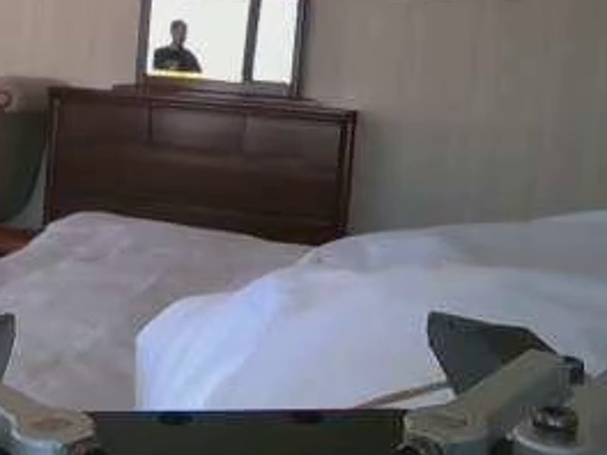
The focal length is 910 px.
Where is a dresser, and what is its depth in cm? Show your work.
Position in the image: (203, 159)
Edge pixels: (48, 148), (350, 176)
Size in pixels = √((350 - 48)² + (176 - 148)²) = 303 px
Physical size ≈ 113.1 cm
Depth = focal length · physical size / size in pixels = 910 · 113.1 / 303 = 339.7 cm
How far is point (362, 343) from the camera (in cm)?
39.3
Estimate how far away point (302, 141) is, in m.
3.268
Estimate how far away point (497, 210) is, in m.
3.576
